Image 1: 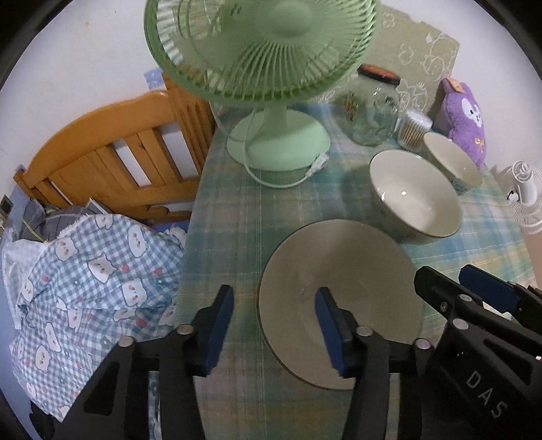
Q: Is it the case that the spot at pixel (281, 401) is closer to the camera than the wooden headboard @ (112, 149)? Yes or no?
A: yes
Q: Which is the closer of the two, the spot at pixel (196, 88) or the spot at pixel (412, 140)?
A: the spot at pixel (196, 88)
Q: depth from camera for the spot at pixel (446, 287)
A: approx. 0.078 metres
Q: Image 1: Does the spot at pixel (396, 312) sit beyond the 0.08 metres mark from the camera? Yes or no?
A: yes
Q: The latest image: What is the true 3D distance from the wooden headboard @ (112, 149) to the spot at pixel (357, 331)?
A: approx. 0.637 metres
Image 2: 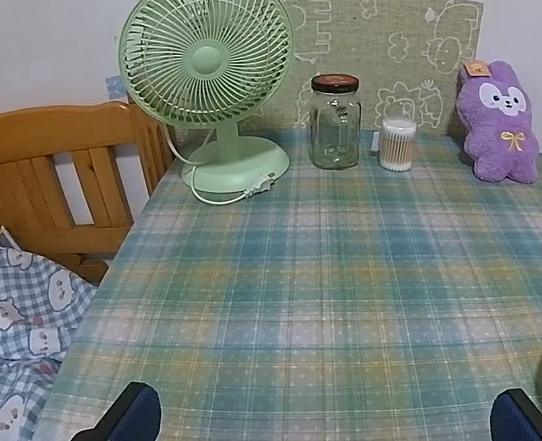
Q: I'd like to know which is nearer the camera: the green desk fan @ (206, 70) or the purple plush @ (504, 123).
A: the green desk fan
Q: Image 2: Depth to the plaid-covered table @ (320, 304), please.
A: approx. 0.408 metres
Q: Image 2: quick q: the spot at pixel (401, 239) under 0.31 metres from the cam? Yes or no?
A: no
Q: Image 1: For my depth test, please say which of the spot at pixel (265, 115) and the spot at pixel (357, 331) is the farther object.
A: the spot at pixel (265, 115)
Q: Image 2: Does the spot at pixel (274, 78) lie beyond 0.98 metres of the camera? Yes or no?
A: no
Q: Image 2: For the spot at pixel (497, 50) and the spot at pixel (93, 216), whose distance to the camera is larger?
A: the spot at pixel (93, 216)
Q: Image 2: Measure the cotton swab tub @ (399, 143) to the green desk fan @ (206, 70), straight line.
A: approx. 0.316 metres
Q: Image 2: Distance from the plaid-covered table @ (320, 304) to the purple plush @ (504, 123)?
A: approx. 0.439 metres
